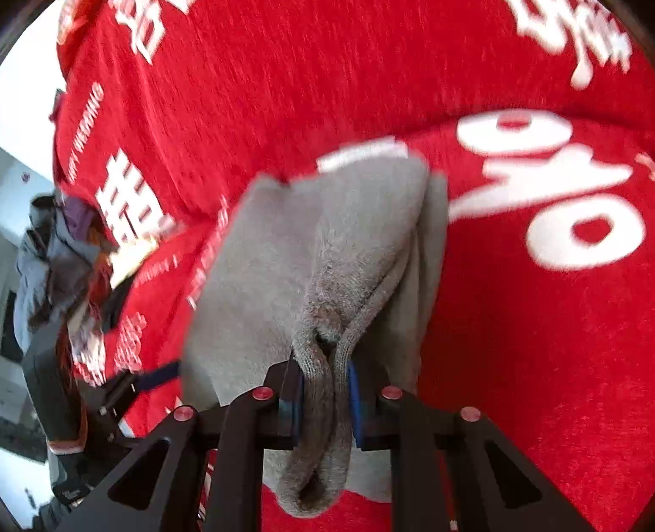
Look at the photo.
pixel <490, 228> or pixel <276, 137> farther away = pixel <276, 137>
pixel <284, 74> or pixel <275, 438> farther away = pixel <284, 74>
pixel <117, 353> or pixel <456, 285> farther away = pixel <117, 353>
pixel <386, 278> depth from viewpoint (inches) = 5.0
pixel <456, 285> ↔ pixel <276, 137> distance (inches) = 10.0
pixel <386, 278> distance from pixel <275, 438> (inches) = 3.6
